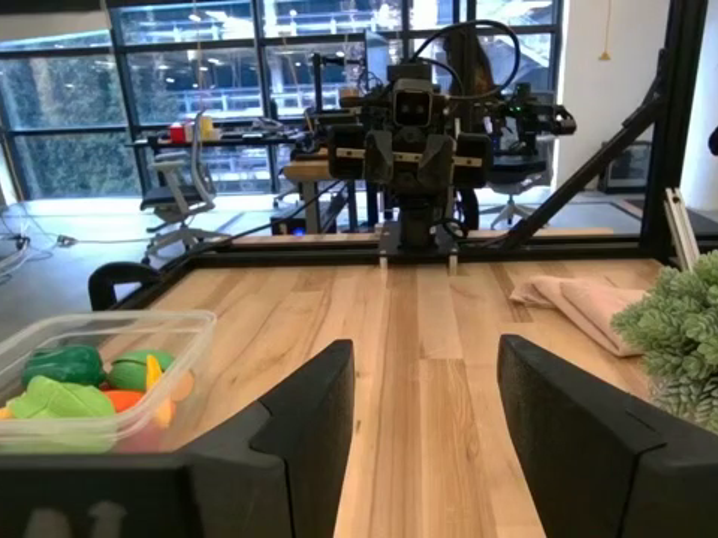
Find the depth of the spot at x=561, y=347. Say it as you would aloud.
forty-nine centimetres
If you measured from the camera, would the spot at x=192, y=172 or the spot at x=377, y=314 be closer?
the spot at x=377, y=314
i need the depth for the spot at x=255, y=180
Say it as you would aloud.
four hundred fifty-three centimetres
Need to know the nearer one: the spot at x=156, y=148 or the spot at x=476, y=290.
the spot at x=476, y=290
